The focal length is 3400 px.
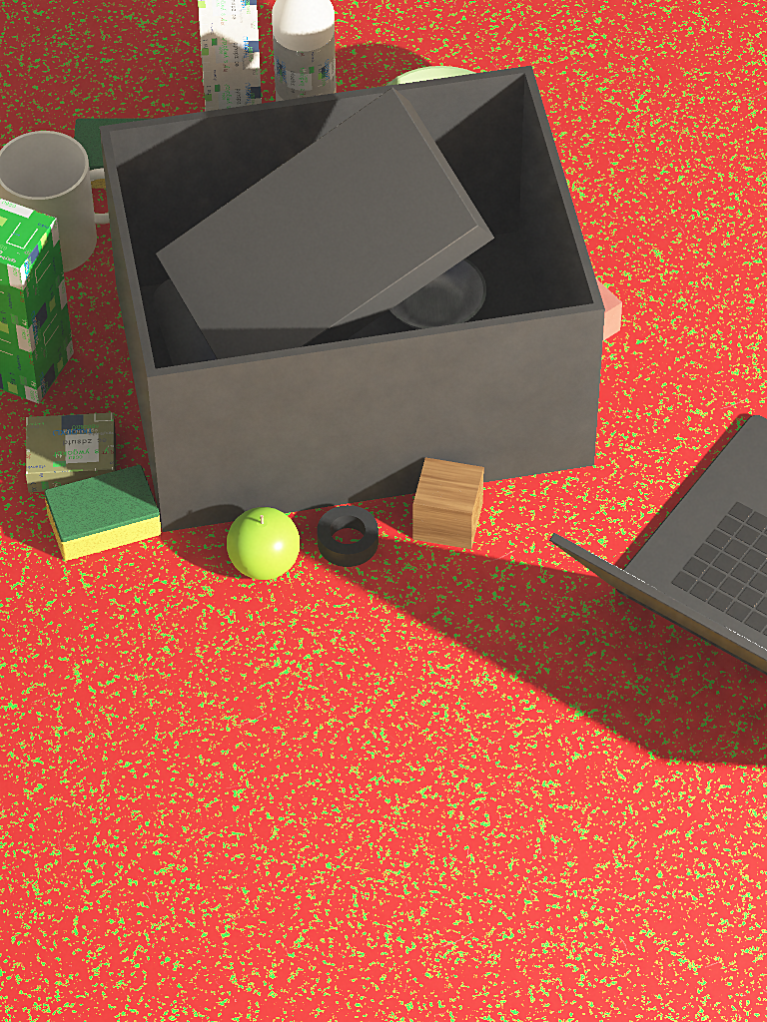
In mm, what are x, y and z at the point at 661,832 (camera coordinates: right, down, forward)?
(235, 272, 2877)

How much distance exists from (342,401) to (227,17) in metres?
0.41

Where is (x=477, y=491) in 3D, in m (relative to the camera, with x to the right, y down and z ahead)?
(0.084, -0.017, 3.033)

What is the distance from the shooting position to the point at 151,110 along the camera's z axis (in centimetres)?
339.2

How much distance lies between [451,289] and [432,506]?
0.981 ft

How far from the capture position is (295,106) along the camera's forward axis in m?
3.09

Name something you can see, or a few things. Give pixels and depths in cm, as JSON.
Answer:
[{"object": "mug", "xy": [54, 188], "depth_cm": 328.9}, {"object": "box", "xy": [68, 449], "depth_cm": 309.5}]

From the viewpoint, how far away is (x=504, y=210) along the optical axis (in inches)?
128.27

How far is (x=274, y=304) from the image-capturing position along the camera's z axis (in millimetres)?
2981

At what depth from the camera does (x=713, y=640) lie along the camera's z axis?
2933 millimetres

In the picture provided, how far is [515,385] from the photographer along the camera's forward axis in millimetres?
3001

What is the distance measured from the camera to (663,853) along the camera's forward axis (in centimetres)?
286.4

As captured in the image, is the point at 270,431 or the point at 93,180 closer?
the point at 270,431

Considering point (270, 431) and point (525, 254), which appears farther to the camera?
point (525, 254)

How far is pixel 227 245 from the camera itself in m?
3.00

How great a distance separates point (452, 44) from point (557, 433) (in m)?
0.56

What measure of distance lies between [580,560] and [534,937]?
317 millimetres
